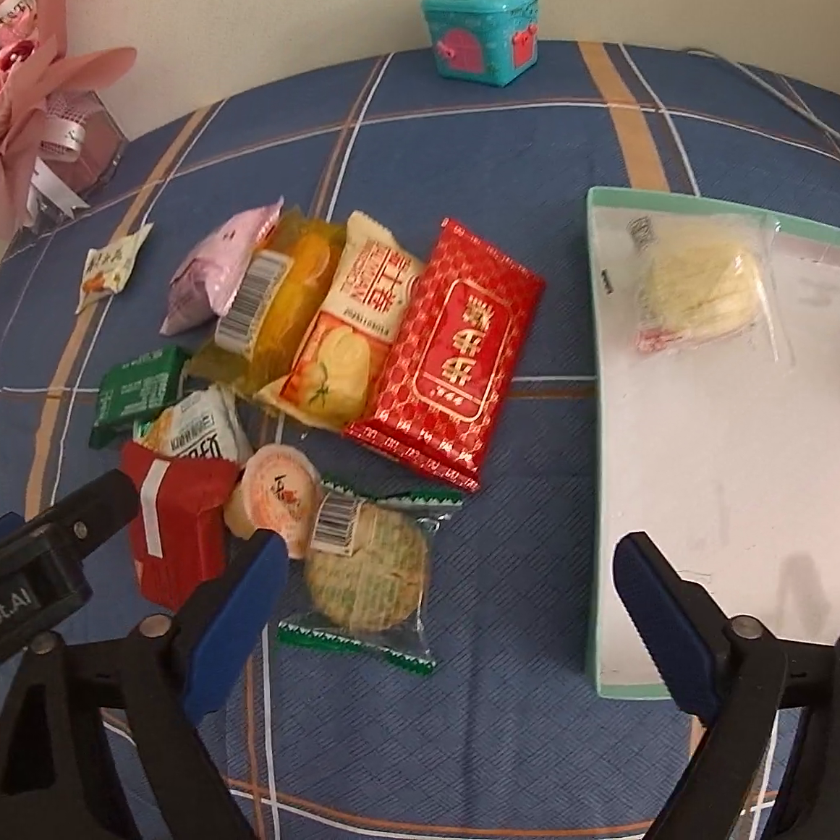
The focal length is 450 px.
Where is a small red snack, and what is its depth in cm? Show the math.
Position in the image: (445, 378)
Opposite edges: (399, 329), (509, 381)
Span in the image = √((509 − 399)² + (381 − 329)²) = 122 px
Physical span ≈ 5.3 cm
Distance from the camera = focal length × physical span / span in the image = 450 × 5.3 / 122 = 19.5 cm
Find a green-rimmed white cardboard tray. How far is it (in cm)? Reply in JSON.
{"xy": [783, 482], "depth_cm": 16.3}
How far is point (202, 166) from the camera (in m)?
0.318
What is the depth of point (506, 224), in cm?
23.5
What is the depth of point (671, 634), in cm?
7.4
